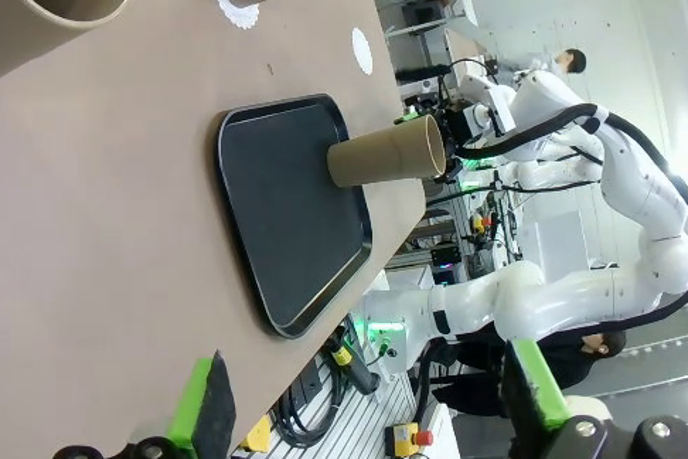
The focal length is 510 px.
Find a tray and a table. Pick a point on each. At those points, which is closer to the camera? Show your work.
Tray: at (289, 213), depth ≈ 62.1 cm
Table: at (89, 248), depth ≈ 33.9 cm
Compare the depths: 33.9 < 62.1
Closer to the camera: table
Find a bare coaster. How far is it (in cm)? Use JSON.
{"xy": [363, 51], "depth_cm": 100.0}
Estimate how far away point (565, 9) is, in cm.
472.5
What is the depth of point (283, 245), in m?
0.593
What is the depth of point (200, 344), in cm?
42.9
